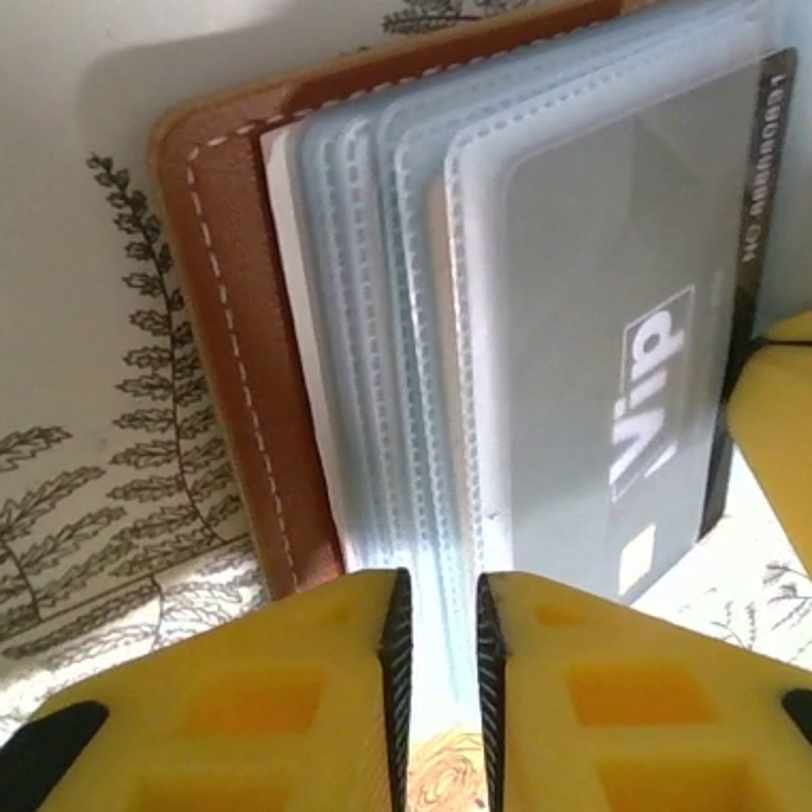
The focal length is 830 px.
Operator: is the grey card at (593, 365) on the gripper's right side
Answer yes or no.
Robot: Yes
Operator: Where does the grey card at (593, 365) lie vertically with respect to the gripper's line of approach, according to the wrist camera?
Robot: 2.1 cm up.
